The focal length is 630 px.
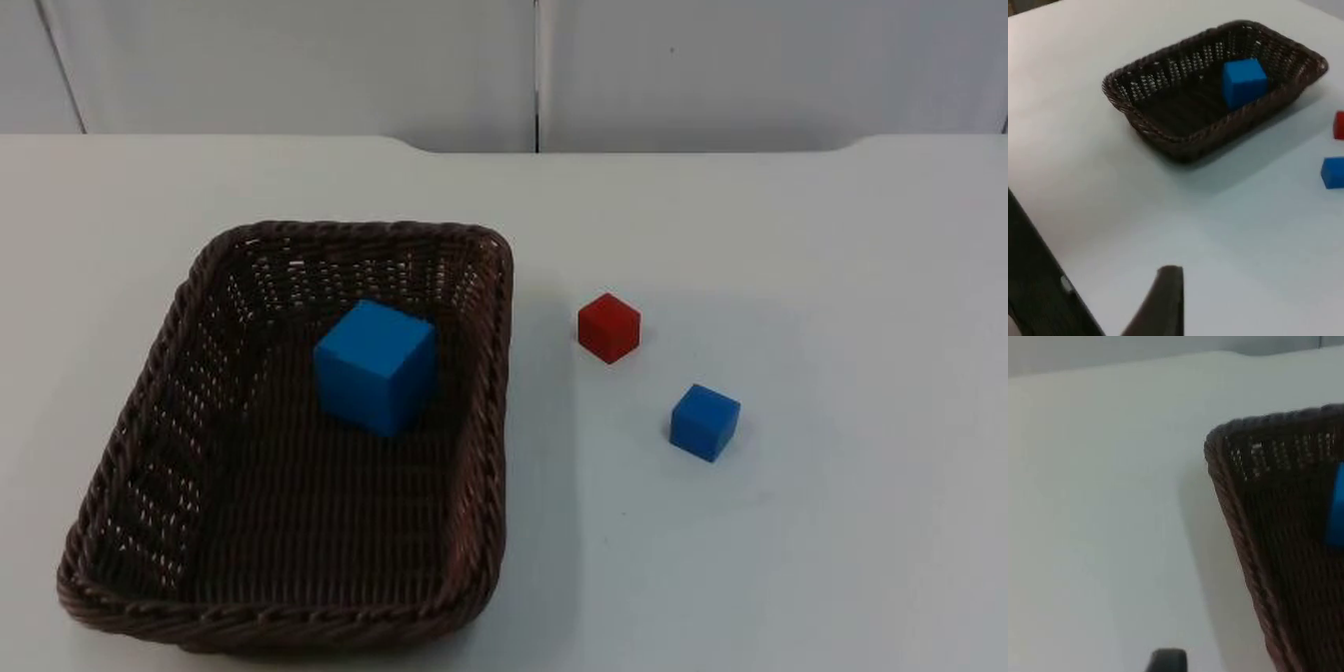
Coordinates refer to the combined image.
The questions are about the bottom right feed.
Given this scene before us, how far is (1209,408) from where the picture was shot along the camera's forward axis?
705 millimetres

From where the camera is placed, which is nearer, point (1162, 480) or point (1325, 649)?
point (1325, 649)

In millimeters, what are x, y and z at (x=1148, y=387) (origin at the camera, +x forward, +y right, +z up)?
(741, -32, 135)

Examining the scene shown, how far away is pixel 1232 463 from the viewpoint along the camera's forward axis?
0.566 metres

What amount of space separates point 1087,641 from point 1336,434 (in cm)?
29.0

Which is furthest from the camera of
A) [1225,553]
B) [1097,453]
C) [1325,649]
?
[1097,453]

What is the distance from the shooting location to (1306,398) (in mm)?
710

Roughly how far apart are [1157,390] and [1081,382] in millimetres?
93

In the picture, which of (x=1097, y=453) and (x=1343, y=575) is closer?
(x=1343, y=575)

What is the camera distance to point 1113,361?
0.783m

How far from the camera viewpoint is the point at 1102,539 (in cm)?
56.6

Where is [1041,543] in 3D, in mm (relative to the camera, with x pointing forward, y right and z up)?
(566, -120, -35)

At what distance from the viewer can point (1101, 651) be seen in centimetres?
48.1

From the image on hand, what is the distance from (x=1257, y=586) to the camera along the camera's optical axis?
0.429 m

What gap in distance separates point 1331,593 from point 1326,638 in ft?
0.143

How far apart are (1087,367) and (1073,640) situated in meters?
0.402

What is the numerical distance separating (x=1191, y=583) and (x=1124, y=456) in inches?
7.31

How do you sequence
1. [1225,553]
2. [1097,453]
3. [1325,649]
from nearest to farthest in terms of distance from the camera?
[1325,649] → [1225,553] → [1097,453]

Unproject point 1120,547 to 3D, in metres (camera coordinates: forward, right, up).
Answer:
(0.558, -0.050, -0.039)

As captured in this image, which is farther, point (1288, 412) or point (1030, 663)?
point (1288, 412)

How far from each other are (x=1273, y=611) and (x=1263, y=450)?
0.664 ft

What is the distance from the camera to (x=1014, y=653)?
1.587 feet

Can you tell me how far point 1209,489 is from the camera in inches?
23.92
